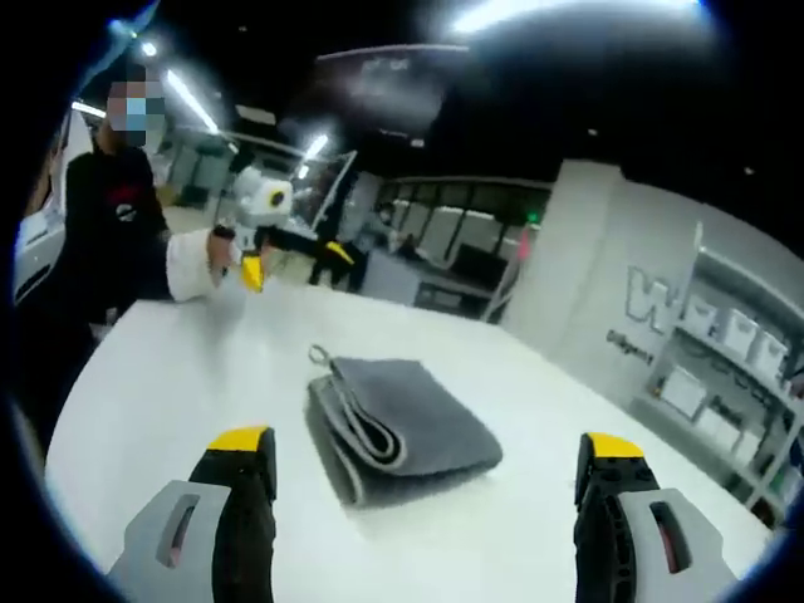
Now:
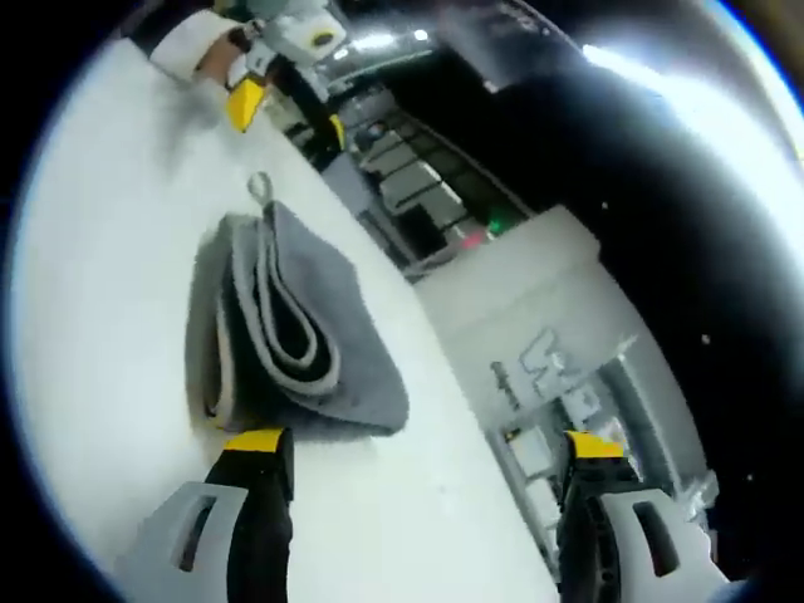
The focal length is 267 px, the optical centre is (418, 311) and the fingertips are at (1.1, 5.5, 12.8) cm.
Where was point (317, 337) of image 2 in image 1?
[390, 435]
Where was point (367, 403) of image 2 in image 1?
[450, 454]
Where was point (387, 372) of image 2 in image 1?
[465, 422]
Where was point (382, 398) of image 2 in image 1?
[463, 444]
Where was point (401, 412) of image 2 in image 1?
[489, 446]
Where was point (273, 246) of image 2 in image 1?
[348, 391]
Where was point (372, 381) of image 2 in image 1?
[453, 436]
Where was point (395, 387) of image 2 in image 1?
[476, 430]
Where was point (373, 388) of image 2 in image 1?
[454, 440]
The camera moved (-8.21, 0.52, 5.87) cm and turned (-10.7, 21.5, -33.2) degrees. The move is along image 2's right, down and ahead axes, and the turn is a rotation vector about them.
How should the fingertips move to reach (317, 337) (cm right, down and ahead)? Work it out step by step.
Same point in image 1: (390, 435)
Lens distortion: small
With the camera's turn undone = (390, 435) rotated by (10.7, -21.5, 33.2) degrees = (231, 327)
Shift in x = 231 − 317 = -86 px
Pixels from centre = 231 − 418 = -187 px
Depth = (focal length × move right − pixels from centre × move ahead) / shift = (267 × (-8.21) − (-187) × 5.87) / (-86) = (-2192.07 − (-1097.69)) / (-86) = -1094.38 / (-86) = 12.7 cm
Right of the camera ≈ -5.1 cm
Down from the camera ≈ 1.3 cm
Offset = (right, down, depth) − fingertips = (-5.1, 1.3, 12.7) − (1.1, 5.5, 12.8) = (-6.2, -4.2, -0.1) cm
If I closed now, would that point be between the fingertips? no
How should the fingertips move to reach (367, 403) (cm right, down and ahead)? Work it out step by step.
Same point in image 1: (450, 454)
Lens distortion: significant, but it mostly cancels in the depth
With the camera's turn undone = (450, 454) rotated by (10.7, -21.5, 33.2) degrees = (284, 371)
Shift in x = 284 − 367 = -83 px
Pixels from centre = 284 − 418 = -134 px
Depth = (focal length × move right − pixels from centre × move ahead) / shift = (267 × (-8.21) − (-134) × 5.87) / (-83) = (-2192.07 − (-786.58)) / (-83) = -1405.49 / (-83) = 16.9 cm
Right of the camera ≈ -3.4 cm
Down from the camera ≈ 6.2 cm
Offset = (right, down, depth) − fingertips = (-3.4, 6.2, 16.9) − (1.1, 5.5, 12.8) = (-4.5, 0.7, 4.1) cm
If I closed now, would that point be between the fingertips? no
